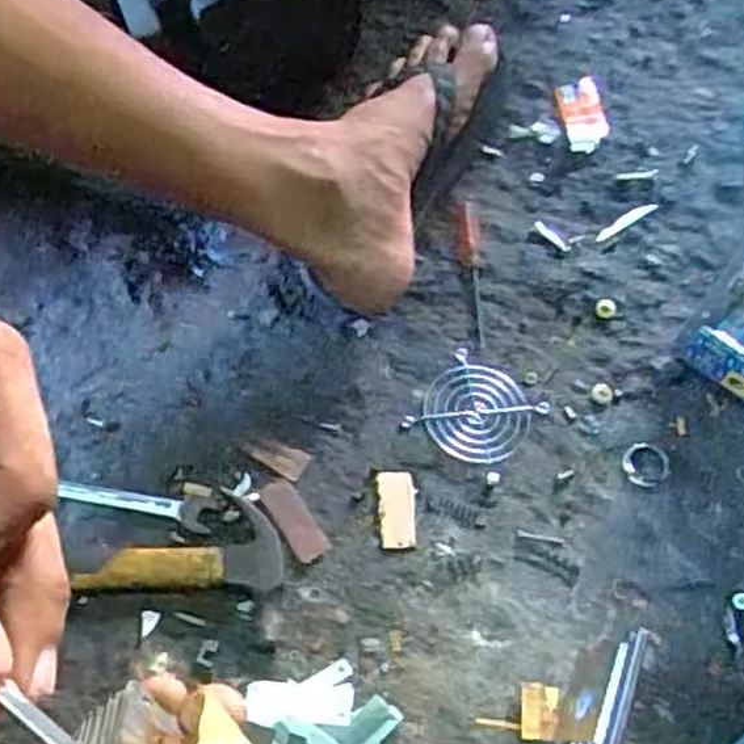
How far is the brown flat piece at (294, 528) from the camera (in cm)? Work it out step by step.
Edges: (269, 480), (319, 561)
True size ≈ 6.3 cm
Size in pixels = sqrt((319 - 269)^2 + (561 - 480)^2) = 95 px
Focal length ≈ 910 px
Depth = focal length * true size / size in pixels = 910 * 6.3 / 95 = 60.3 cm
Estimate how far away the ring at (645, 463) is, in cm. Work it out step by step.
Edges: (620, 466), (670, 466)
True size ≈ 3.4 cm
Size in pixels = 670 - 620 = 50 px
Depth = focal length * true size / size in pixels = 910 * 3.4 / 50 = 61.9 cm
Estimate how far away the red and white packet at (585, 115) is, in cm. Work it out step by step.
Edges: (563, 85), (591, 154)
True size ≈ 5.9 cm
Size in pixels = sqrt((591 - 563)^2 + (154 - 85)^2) = 74 px
Depth = focal length * true size / size in pixels = 910 * 5.9 / 74 = 72.6 cm
